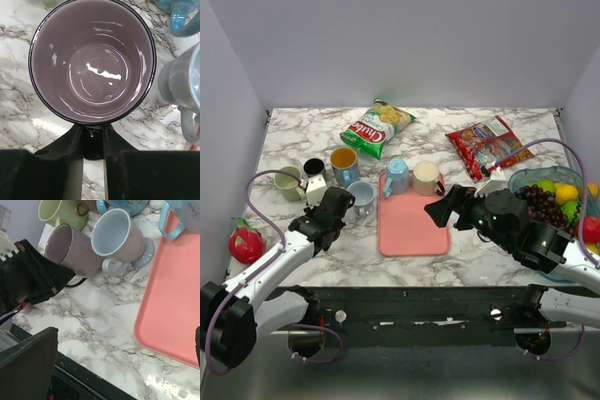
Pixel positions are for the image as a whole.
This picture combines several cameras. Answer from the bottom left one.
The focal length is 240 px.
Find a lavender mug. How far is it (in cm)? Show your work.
Position in the image: (76, 251)
Opposite edges: (54, 230), (90, 277)
Size in pixels = sqrt((90 - 54)^2 + (277 - 230)^2) = 59 px
Physical size ≈ 11.7 cm
Distance from the camera = focal length * physical size / size in pixels = 240 * 11.7 / 59 = 47.6 cm
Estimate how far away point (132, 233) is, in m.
0.387
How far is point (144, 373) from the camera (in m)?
0.414
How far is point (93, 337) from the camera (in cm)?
50.0
